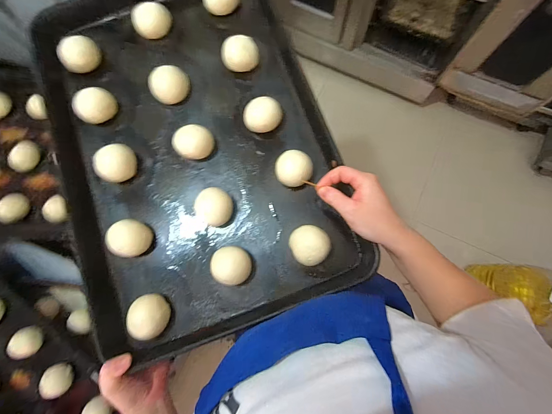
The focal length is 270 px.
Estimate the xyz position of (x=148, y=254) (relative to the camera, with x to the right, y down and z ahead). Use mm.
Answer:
(-195, 72, 433)

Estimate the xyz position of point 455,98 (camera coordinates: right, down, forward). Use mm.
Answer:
(1072, -645, 1536)

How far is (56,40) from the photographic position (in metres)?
0.45

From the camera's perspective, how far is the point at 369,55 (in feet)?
4.88

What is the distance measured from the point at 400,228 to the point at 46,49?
59.7cm

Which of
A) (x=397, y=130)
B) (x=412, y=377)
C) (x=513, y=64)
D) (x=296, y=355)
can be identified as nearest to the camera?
(x=412, y=377)

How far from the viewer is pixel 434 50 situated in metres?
1.34

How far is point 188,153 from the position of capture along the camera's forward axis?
1.430 feet

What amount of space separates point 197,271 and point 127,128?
27.1 centimetres

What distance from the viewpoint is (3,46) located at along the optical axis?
856mm

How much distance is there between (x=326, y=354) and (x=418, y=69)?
1.60 metres

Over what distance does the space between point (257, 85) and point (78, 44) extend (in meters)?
0.31

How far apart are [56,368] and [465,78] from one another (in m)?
2.05

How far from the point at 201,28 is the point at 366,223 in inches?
18.33

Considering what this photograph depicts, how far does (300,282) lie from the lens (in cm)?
40.4

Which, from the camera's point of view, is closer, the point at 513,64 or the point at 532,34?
the point at 532,34

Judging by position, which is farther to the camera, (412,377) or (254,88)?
(254,88)

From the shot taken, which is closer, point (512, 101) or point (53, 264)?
point (53, 264)

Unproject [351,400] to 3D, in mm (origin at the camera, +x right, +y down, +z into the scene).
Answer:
(62, 156, 220)

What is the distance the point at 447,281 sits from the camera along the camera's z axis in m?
0.36

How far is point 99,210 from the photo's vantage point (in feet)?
1.48

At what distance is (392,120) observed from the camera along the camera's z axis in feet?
6.00

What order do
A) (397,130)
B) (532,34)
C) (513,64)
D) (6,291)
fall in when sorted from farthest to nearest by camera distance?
(397,130) → (513,64) → (532,34) → (6,291)
